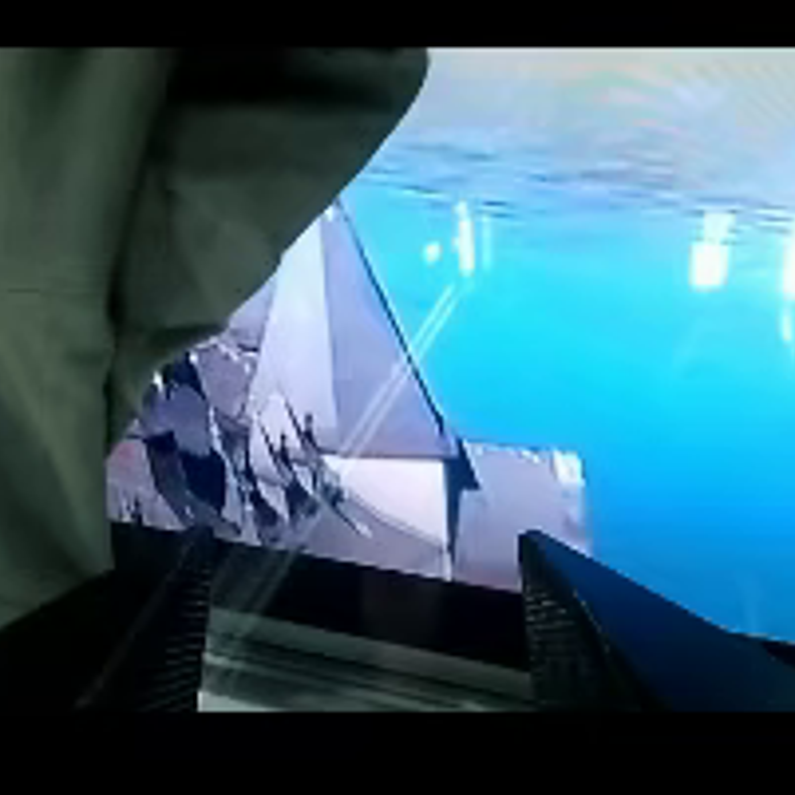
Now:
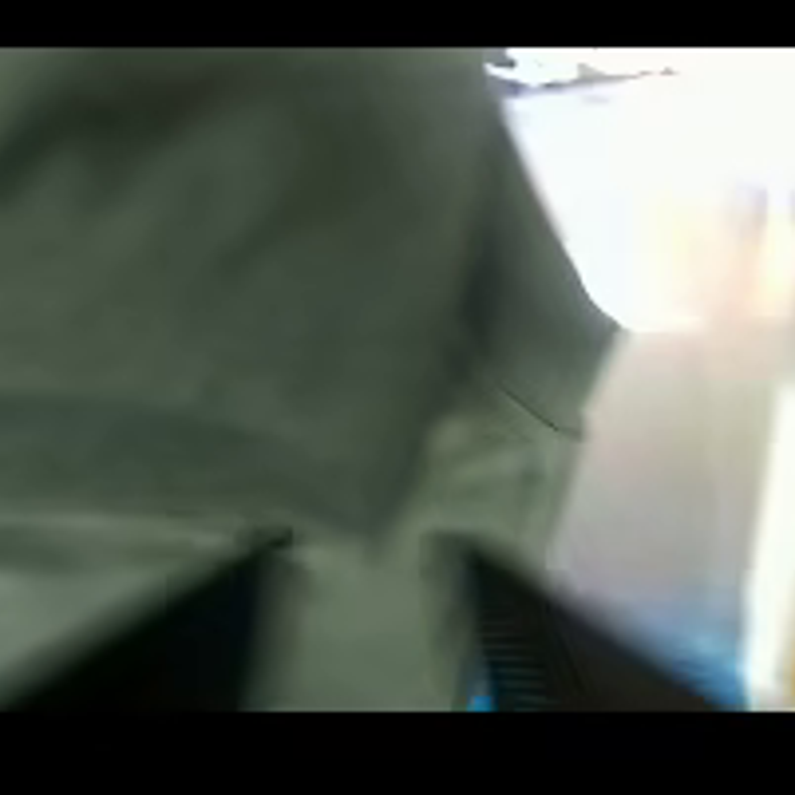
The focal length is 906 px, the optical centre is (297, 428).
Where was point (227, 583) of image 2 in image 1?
on the gripper
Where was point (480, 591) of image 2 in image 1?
on the gripper
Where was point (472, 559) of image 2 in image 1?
on the gripper
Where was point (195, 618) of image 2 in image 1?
on the gripper
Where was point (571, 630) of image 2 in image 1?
on the gripper
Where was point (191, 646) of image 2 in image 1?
on the gripper
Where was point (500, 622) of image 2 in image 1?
on the gripper
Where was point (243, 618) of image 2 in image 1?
on the gripper
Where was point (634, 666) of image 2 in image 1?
on the gripper
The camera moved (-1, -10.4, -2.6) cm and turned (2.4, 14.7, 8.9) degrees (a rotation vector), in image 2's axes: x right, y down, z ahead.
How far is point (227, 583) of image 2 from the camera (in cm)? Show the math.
In image 1: it moves with the camera, so can't triangulate
Depth by eye ≈ 14.0 cm
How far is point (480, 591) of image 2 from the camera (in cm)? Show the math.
In image 1: it moves with the camera, so can't triangulate
Depth by eye ≈ 14.9 cm
